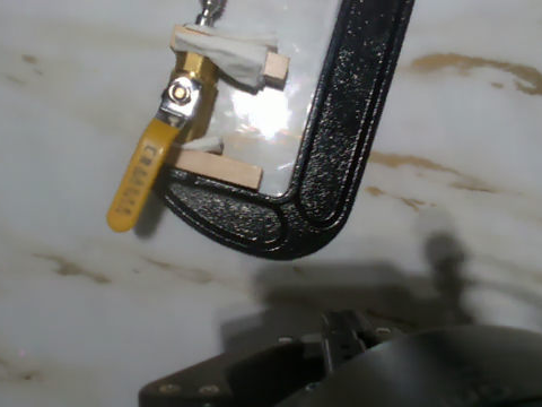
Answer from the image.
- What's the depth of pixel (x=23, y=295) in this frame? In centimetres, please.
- 35.1 centimeters
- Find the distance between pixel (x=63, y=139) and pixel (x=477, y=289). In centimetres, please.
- 30.2 centimeters
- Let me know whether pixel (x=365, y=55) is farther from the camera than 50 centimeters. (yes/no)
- No
